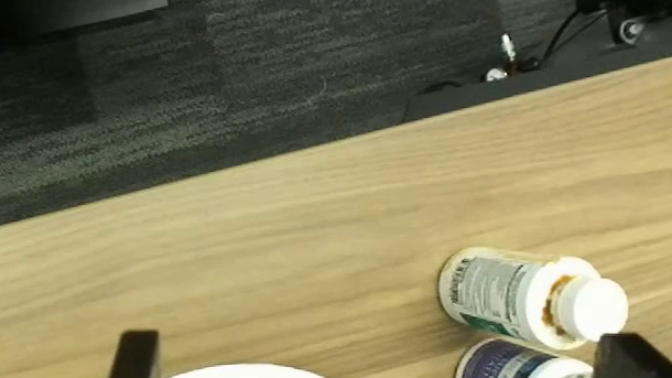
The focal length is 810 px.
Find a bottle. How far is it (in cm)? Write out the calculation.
Location: (523, 297)
Endpoints: (528, 340), (537, 257)
Size in pixels = √((537 - 528)² + (340 - 257)²) = 83 px
Physical size ≈ 3.8 cm
Depth = focal length × physical size / size in pixels = 810 × 3.8 / 83 = 37.1 cm
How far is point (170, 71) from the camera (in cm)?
146.5
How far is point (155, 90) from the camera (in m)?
1.460
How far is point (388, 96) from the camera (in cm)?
157.0
